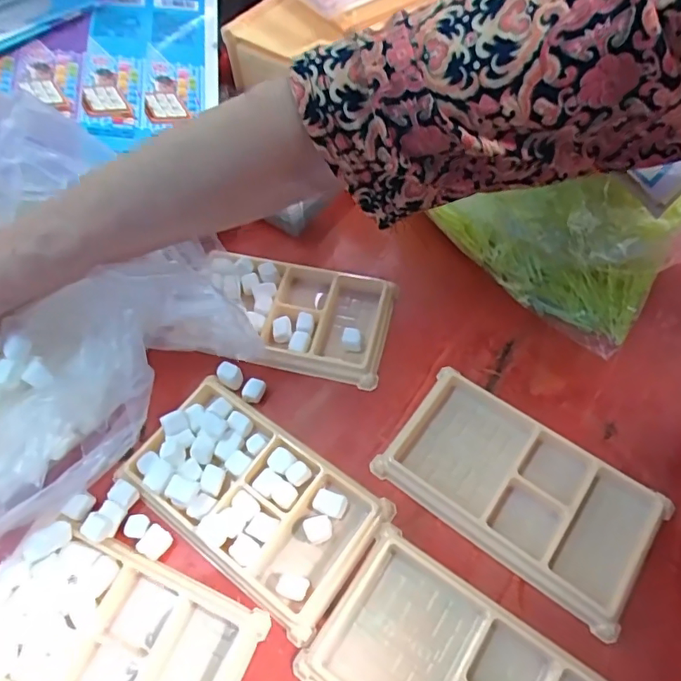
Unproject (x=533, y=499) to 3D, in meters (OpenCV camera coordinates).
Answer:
(0.104, 0.085, 0.277)

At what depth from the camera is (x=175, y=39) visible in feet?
1.324

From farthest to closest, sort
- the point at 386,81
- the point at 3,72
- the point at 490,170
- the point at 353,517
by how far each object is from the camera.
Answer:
1. the point at 3,72
2. the point at 353,517
3. the point at 490,170
4. the point at 386,81

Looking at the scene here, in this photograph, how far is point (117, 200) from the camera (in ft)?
0.811

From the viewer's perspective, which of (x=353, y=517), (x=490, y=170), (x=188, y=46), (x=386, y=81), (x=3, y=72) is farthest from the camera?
(x=188, y=46)

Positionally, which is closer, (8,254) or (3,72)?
(8,254)

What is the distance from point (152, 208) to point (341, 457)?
0.544ft

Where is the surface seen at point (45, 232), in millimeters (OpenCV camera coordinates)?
(-147, -54, 257)

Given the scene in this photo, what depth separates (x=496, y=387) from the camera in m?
0.313

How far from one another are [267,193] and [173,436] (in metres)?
0.142

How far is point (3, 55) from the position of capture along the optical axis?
35.8 cm

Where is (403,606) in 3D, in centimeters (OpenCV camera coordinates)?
(3.1, 13.1, 25.4)

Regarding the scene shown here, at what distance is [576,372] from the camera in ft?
1.036

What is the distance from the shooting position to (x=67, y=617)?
25.1 cm

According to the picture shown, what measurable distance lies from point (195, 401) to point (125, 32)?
0.291 m

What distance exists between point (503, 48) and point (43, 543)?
0.307 m

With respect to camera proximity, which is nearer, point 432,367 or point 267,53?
point 432,367

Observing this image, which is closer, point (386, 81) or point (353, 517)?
point (386, 81)

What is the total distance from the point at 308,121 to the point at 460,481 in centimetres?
20.0

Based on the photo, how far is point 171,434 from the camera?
11.37 inches

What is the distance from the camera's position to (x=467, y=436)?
301 millimetres

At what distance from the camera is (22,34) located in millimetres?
360

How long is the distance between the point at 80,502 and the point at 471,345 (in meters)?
0.244
